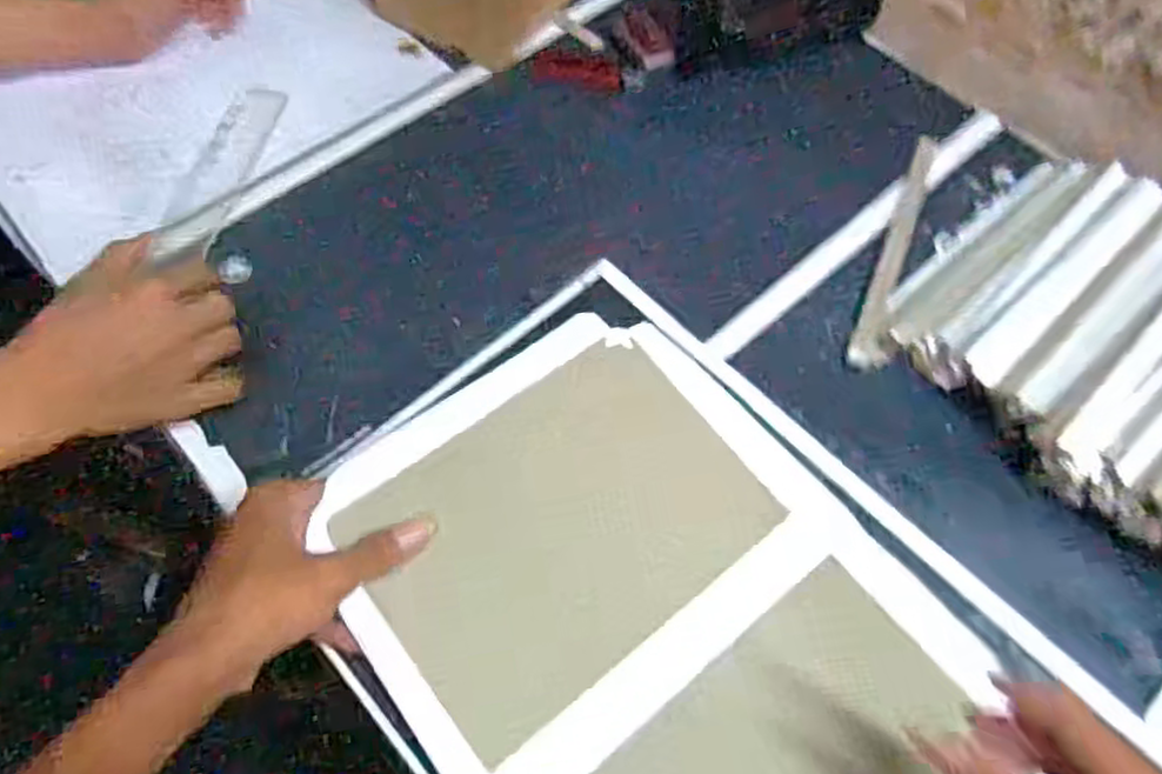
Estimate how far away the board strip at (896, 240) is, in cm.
57.0
